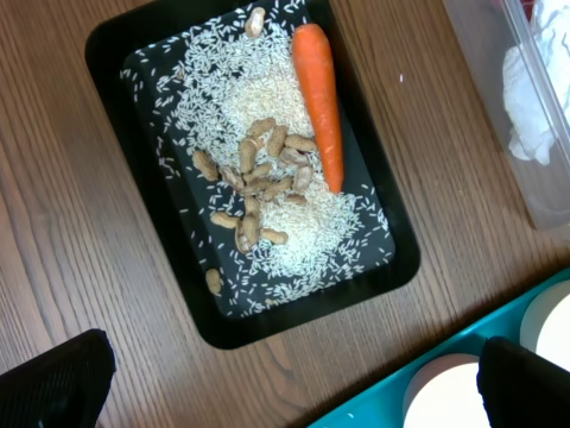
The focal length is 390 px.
100 mm forward along the gripper axis — would that still leave it short of the teal tray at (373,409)?
[a] No [b] Yes
-> b
Find the gripper-frame vertical offset from the pointing axis to the teal tray.
[a] 240 mm up [b] 240 mm down
-> b
Left or right: which way must the jaws travel to line up with the teal tray?
[a] right [b] left
-> a
